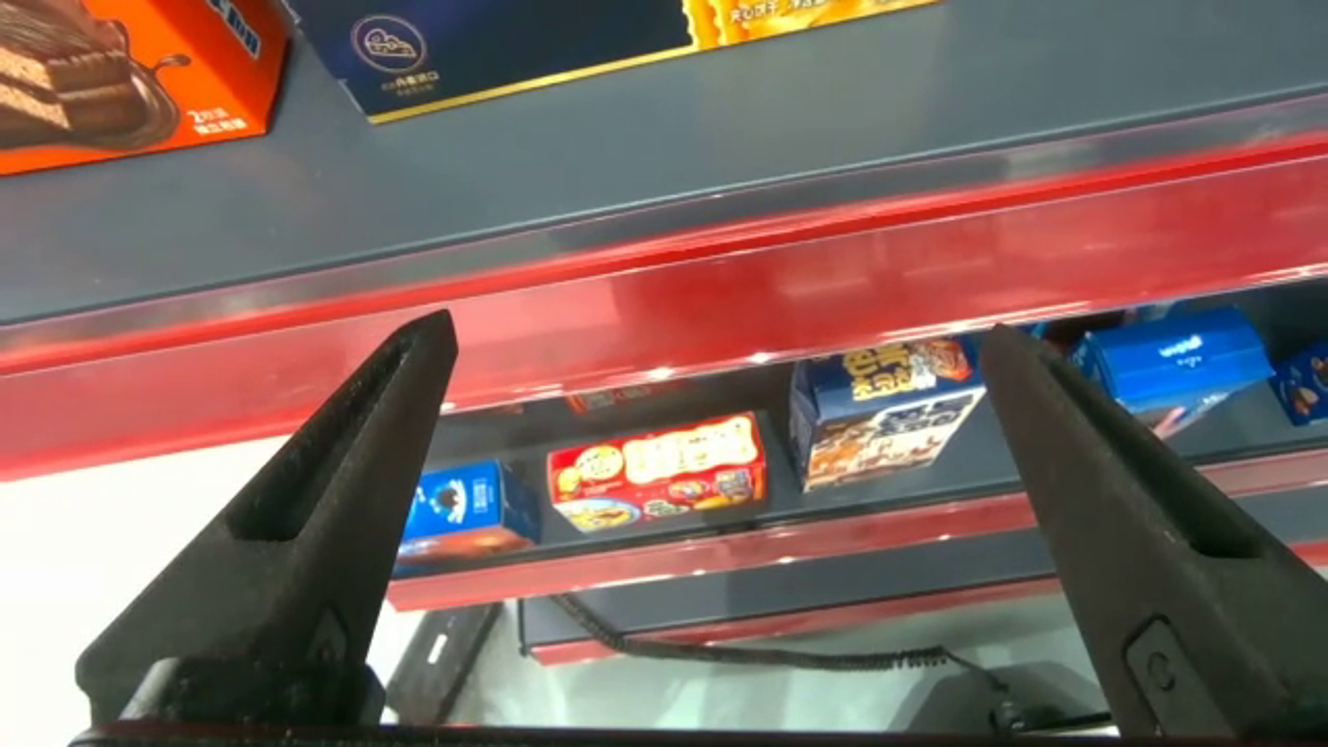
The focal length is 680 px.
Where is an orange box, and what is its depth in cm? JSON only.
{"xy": [135, 75], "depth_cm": 16.2}
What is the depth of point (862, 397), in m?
0.385
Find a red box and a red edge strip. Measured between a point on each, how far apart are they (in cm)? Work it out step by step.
Red box: at (667, 474), depth ≈ 44.8 cm
Red edge strip: at (976, 517), depth ≈ 51.7 cm
Gap in the image plane ≈ 24.2 cm
Depth gap = 51.7 − 44.8 = 6.9 cm
Distance = √(gap in the image plane² + depth gap²) = √(24.2² + 6.9²) = 25.2 cm
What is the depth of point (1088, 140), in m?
0.148
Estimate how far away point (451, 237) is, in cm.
16.0
